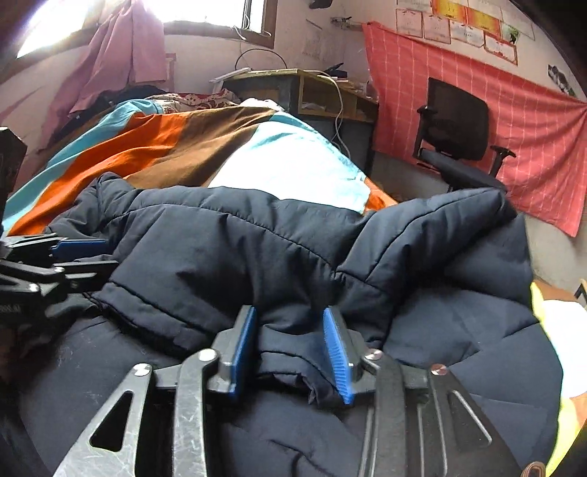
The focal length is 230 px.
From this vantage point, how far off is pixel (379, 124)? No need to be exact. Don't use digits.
Fifty-one inches
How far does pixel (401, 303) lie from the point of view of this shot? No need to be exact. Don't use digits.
Five inches
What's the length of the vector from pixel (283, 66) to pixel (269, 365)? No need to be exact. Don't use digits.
Fifty-two inches
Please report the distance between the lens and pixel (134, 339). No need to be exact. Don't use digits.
Four inches
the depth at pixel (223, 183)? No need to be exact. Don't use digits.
Eleven inches
